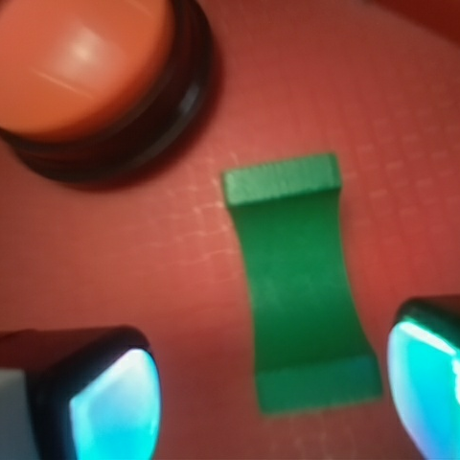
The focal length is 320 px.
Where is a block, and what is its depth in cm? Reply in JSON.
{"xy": [298, 288], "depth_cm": 9.3}
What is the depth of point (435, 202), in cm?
10.6
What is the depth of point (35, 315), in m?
0.11
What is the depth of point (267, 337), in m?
0.09
